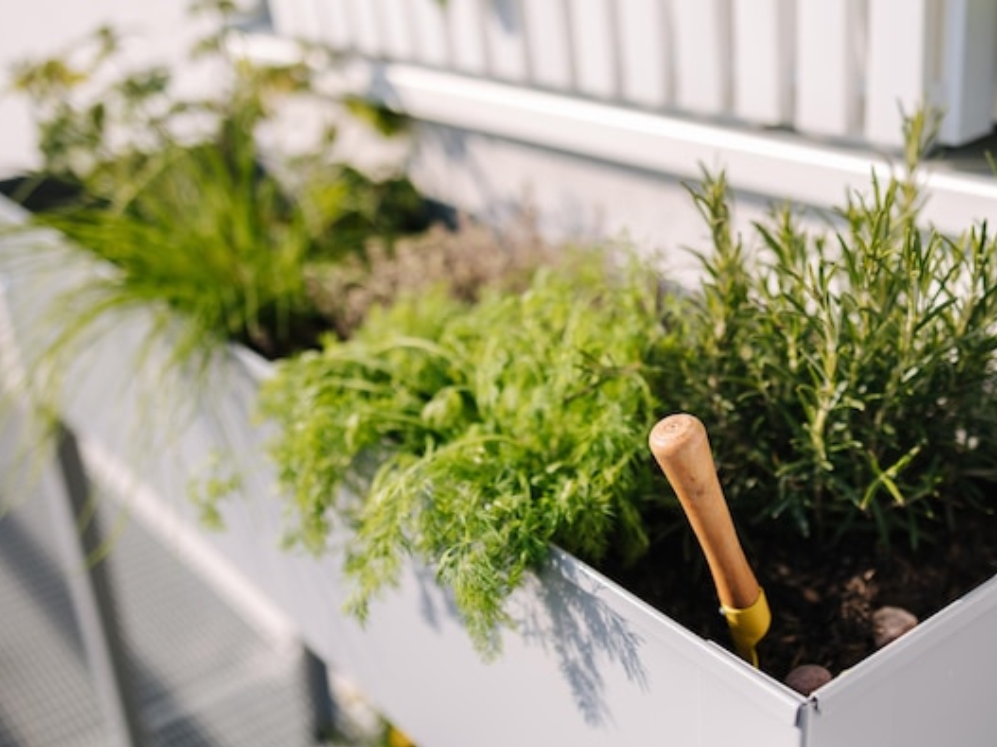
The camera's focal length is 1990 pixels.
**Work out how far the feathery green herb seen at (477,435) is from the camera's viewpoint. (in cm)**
123.4 centimeters, roughly.

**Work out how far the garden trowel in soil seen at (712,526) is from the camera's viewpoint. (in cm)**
108.4 centimeters, roughly.

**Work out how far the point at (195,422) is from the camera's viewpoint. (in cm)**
158.2 centimeters, roughly.

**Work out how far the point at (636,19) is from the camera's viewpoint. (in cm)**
147.7 centimeters, roughly.

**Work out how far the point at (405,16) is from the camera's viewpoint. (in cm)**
168.5 centimeters, roughly.

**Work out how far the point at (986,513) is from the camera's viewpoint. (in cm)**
127.1 centimeters, roughly.

